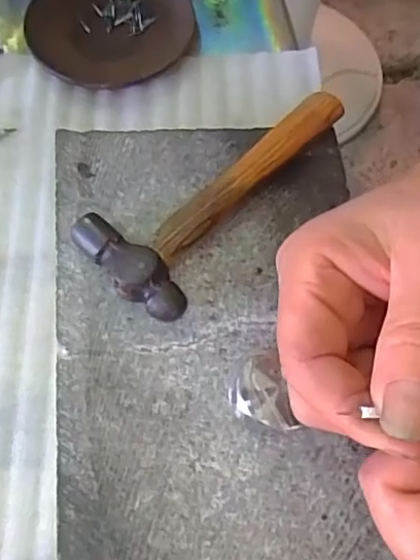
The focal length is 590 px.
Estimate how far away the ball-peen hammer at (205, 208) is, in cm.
29.3
